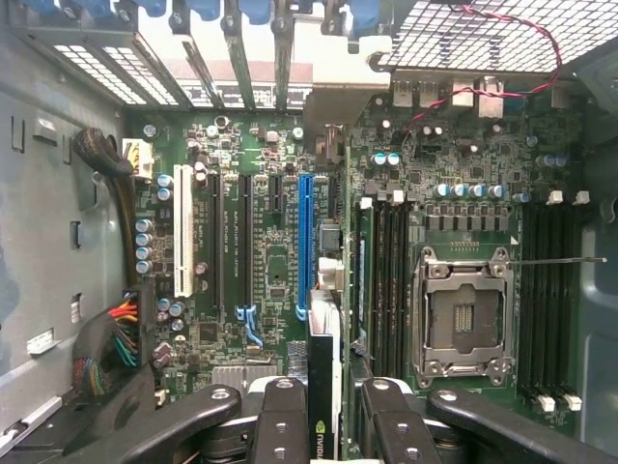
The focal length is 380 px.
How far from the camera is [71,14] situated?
5.71 inches

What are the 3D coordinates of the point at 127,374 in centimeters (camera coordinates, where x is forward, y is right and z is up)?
(21.9, -10.5, -8.0)

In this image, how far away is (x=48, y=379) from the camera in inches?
6.81

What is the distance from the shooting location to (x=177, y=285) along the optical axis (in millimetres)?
247

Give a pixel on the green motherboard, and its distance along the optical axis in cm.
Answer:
[274,261], 26.5 cm

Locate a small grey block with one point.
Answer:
(329,236)

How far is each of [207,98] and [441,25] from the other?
0.455ft

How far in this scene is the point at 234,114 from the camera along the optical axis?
260mm

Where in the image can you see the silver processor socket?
[463, 325]

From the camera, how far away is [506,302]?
0.28 metres

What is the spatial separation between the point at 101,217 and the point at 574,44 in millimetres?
279

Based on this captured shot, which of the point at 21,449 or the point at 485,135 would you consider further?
the point at 485,135

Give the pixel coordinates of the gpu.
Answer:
[324, 362]

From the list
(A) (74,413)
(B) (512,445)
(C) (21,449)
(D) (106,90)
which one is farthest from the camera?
(D) (106,90)

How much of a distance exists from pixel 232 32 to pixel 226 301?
0.558 ft

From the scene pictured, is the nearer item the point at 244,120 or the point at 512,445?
the point at 512,445

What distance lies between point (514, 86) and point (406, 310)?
170mm

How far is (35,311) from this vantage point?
0.17m

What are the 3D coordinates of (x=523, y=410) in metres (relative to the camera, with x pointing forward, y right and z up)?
(0.283, 0.162, -0.131)

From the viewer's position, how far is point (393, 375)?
270 mm

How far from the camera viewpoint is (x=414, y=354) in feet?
0.89
